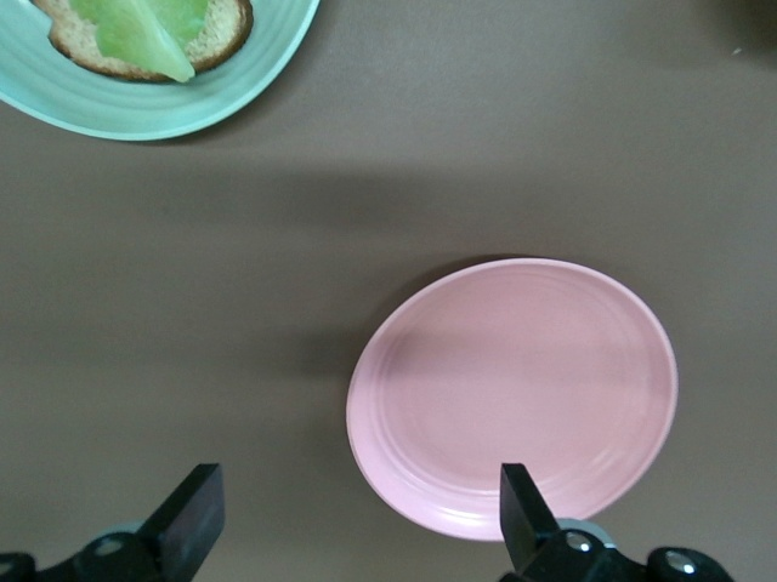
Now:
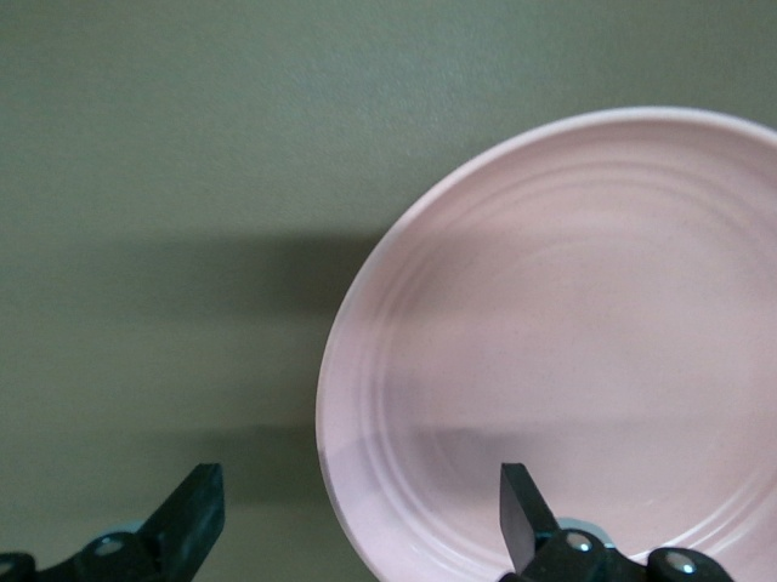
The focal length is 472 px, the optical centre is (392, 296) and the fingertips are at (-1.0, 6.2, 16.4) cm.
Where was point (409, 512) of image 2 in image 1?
[394, 456]
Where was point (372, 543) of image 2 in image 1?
[373, 472]
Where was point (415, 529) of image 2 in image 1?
[397, 465]
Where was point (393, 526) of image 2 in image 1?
[385, 463]
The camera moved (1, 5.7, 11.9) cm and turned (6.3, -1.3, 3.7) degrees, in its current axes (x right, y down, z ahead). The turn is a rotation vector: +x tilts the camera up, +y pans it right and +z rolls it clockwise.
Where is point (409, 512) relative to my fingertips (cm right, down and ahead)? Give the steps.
Same point in image 1: (394, 456)
Lens distortion: small
With the camera's turn undone = (394, 456) rotated by (-6.3, 1.3, -3.7) degrees = (418, 516)
Shift in x = 418 - 409 = 9 px, too small to triangulate
Depth by eye ≈ 17.7 cm
Right of the camera = (x - centre x) · depth / focal length = (409 - 392) · 17.7 / 472 = 0.6 cm
Down from the camera = (y - centre y) · depth / focal length = (512 - 296) · 17.7 / 472 = 8.1 cm
From the fingertips = (right, down, depth) - fingertips = (0.6, 8.1, 17.7) - (-1.0, 6.2, 16.4) = (1.6, 1.9, 1.3) cm
Is that point where the fingertips would close? no
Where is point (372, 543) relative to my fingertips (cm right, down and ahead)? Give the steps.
Same point in image 1: (373, 472)
Lens distortion: small
With the camera's turn undone = (373, 472) rotated by (-6.3, 1.3, -3.7) degrees = (397, 534)
Shift in x = 397 - 372 = 25 px
Pixels from centre = 397 - 392 = 5 px
Depth = (focal length · move right - pixels from centre · move ahead) / shift = (472 · 1 - 5 · 11.9) / 25 = (472 - 59.5) / 25 = 412.5 / 25 = 16.5 cm
Right of the camera = (x - centre x) · depth / focal length = (372 - 392) · 16.5 / 472 = -0.7 cm
Down from the camera = (y - centre y) · depth / focal length = (543 - 296) · 16.5 / 472 = 8.6 cm
From the fingertips = (right, down, depth) - fingertips = (-0.7, 8.6, 16.5) - (-1.0, 6.2, 16.4) = (0.3, 2.4, 0.1) cm
Is that point where the fingertips would close? no
